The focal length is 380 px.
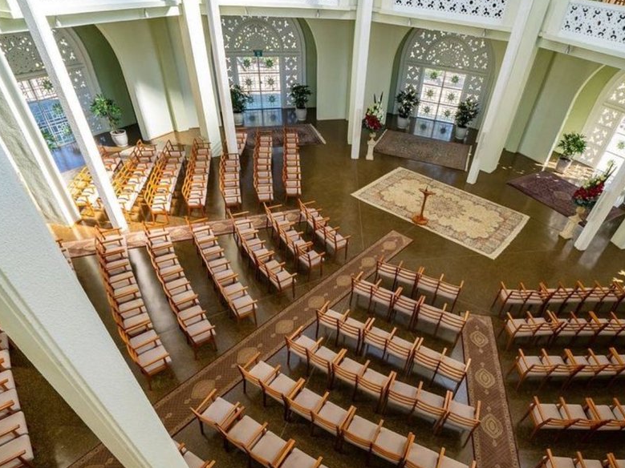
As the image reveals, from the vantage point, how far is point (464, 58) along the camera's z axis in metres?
13.5

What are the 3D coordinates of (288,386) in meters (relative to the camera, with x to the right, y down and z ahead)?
(-0.32, 2.04, 4.92)

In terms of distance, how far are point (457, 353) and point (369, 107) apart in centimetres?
899

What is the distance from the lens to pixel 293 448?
434 centimetres

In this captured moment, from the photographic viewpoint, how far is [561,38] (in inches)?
341

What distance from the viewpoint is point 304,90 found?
13984 mm

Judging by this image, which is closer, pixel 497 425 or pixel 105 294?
pixel 497 425

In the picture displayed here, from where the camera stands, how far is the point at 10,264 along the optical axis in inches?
49.7

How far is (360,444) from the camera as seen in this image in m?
4.25

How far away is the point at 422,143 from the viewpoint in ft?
42.8

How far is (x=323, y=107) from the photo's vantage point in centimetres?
1460

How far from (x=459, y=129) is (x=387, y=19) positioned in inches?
184

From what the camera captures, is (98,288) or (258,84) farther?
(258,84)

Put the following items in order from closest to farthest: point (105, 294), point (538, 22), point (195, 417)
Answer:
point (195, 417) < point (105, 294) < point (538, 22)

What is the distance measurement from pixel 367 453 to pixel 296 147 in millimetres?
8392

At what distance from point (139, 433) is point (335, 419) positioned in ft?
10.0

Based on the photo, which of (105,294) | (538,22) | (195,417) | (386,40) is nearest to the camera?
(195,417)

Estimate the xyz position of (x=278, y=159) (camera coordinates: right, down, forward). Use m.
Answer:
(-1.03, -2.22, 11.82)

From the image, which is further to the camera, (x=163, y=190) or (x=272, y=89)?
(x=272, y=89)

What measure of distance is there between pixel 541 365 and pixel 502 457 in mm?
1467

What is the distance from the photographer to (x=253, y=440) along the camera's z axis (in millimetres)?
4251

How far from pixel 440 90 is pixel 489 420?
12.3 meters

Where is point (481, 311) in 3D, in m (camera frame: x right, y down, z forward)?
(3.04, 1.41, 6.78)
